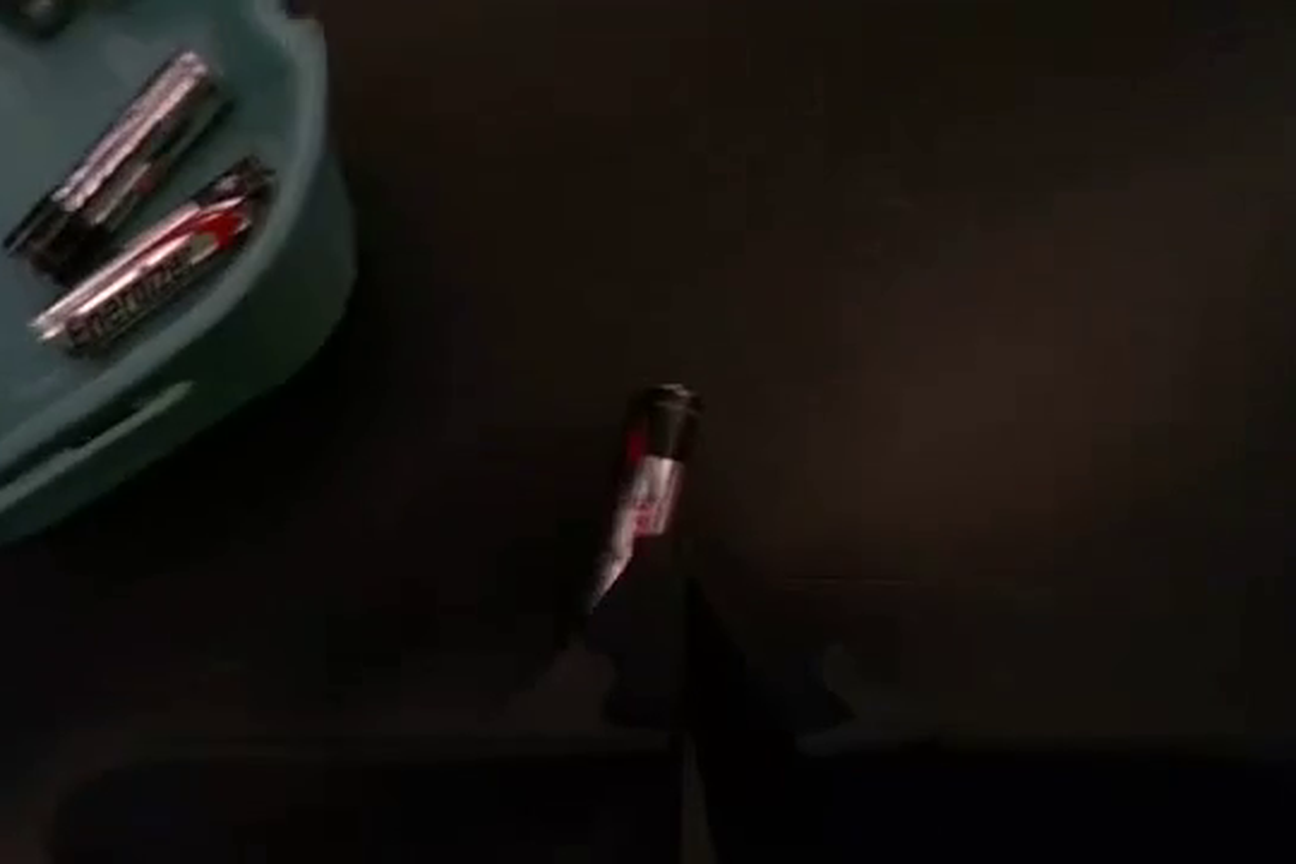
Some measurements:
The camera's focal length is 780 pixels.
1. I want to know how far the dark battery at [61, 236] is from the camera.
125mm.
2. What's the span of the dark battery at [61, 236] along its longest direction?
43mm.
